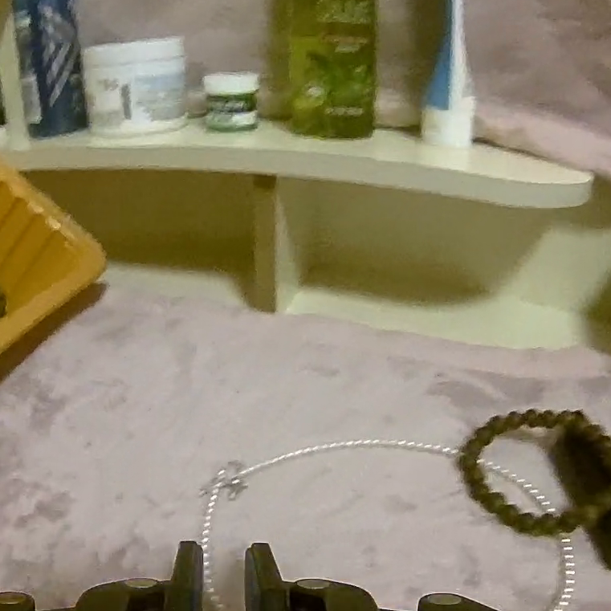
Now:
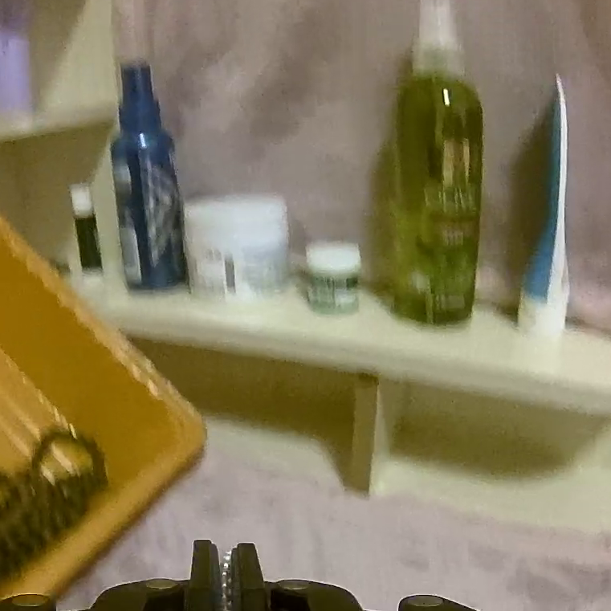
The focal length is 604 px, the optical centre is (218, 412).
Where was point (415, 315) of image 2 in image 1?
[314, 133]
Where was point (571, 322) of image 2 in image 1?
[478, 140]
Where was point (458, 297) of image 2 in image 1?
[356, 108]
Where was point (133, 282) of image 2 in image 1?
[34, 125]
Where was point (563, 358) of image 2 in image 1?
[472, 164]
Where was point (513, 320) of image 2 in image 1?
[417, 135]
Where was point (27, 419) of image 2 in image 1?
out of view
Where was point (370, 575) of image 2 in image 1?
[276, 380]
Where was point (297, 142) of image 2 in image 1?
out of view
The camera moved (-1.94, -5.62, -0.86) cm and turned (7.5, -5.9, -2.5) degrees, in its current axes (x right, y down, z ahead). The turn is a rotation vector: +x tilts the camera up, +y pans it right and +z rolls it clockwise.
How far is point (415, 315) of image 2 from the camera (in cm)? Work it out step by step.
Same point in image 1: (314, 133)
Lens distortion: too large to triangulate
Depth: about 30.9 cm
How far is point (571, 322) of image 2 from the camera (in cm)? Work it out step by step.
Same point in image 1: (478, 140)
Lens distortion: too large to triangulate
Depth: about 29.7 cm
